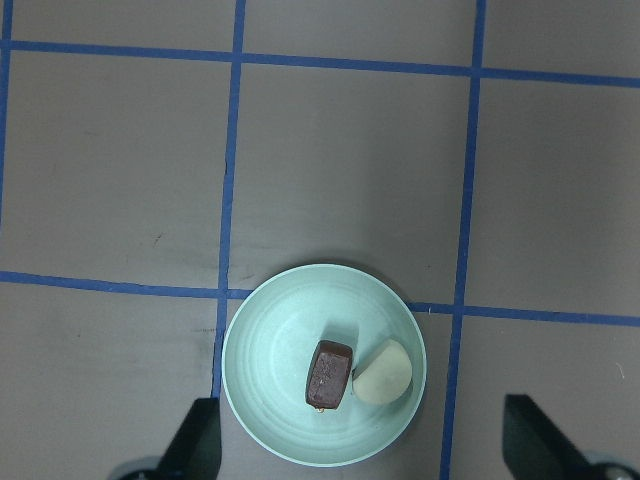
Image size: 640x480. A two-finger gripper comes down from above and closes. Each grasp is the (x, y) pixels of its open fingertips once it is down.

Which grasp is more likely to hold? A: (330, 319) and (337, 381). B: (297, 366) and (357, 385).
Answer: B

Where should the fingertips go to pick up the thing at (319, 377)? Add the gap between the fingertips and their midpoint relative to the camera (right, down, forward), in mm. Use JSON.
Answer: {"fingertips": [[302, 362], [357, 376]], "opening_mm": 57, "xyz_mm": [6, 129, 458]}

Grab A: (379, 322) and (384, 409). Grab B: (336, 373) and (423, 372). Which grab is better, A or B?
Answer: A

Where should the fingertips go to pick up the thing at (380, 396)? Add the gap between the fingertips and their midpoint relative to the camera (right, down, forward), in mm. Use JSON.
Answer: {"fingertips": [[366, 328], [393, 407]], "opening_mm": 85, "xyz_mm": [56, 130, 465]}

